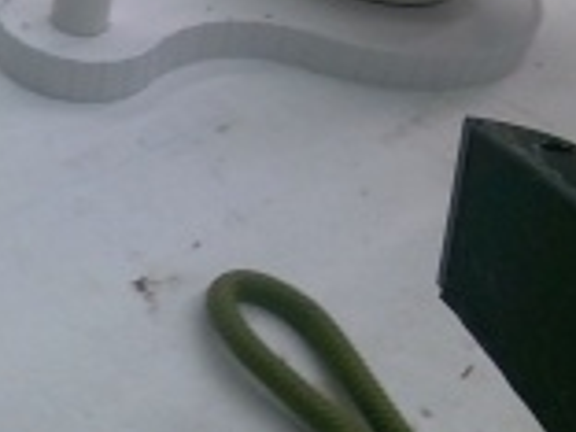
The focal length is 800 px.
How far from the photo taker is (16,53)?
24.9 centimetres

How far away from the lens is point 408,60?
0.31 meters

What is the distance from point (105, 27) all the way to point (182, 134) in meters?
0.05

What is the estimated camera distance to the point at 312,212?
24.9 cm

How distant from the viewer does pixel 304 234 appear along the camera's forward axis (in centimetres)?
24.1

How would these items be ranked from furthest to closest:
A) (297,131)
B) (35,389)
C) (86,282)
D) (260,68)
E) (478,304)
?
(260,68) > (297,131) > (86,282) > (35,389) > (478,304)

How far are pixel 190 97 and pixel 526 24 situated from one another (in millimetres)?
158

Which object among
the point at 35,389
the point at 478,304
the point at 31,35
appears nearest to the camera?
the point at 478,304

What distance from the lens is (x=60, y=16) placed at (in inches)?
10.07

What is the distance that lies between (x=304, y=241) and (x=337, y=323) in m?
0.03

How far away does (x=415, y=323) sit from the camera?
0.23m

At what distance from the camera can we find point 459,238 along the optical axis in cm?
11.8

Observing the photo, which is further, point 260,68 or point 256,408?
point 260,68

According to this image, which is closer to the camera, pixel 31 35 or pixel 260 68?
pixel 31 35

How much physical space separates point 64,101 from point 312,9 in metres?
0.11

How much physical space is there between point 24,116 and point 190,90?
2.41 inches

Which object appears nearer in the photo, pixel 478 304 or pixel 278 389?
pixel 478 304

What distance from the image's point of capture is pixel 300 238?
0.24 meters

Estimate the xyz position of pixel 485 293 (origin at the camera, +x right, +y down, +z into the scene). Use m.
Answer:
(0.024, 0.009, 0.108)

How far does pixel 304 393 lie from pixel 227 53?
0.486ft

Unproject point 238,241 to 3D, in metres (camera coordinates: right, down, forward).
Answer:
(-0.015, 0.007, 0.231)

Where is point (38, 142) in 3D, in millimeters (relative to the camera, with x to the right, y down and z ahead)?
(-75, -22, 235)

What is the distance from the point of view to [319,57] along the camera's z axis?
0.999 ft
